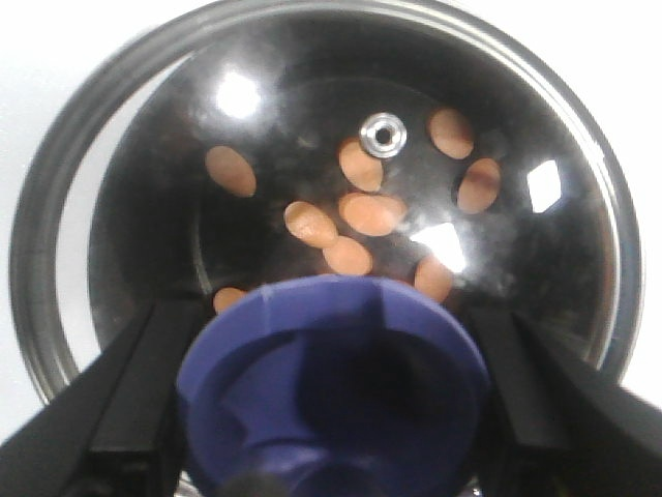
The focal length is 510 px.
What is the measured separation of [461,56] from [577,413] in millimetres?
110

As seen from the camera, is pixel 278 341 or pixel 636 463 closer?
pixel 636 463

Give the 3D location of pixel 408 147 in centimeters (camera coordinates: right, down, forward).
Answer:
(3.5, -3.5, 23.0)

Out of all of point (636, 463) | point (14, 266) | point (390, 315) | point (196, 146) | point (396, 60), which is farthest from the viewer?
point (196, 146)

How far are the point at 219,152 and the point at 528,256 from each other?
0.14m

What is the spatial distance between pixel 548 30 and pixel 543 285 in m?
0.12

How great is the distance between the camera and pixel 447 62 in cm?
16.6

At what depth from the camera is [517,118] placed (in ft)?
0.57

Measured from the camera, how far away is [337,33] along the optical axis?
0.16 m

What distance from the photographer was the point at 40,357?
0.15 m

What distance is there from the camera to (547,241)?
0.20 meters

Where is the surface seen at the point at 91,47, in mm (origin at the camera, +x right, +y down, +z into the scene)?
(-109, -81, 233)

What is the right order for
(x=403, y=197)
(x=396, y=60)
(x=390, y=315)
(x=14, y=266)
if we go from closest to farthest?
(x=390, y=315), (x=14, y=266), (x=396, y=60), (x=403, y=197)

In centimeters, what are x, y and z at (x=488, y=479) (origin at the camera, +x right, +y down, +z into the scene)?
(2.7, 4.4, 8.9)

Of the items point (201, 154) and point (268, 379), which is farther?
point (201, 154)

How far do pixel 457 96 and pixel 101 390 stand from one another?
176mm

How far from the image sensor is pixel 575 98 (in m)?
0.15

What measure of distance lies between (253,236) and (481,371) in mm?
160

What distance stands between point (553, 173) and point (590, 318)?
0.05 meters

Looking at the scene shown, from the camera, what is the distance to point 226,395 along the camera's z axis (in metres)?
0.09

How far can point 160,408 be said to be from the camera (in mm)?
79

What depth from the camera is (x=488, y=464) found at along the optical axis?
8.8 centimetres

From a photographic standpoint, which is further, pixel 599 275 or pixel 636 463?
pixel 599 275
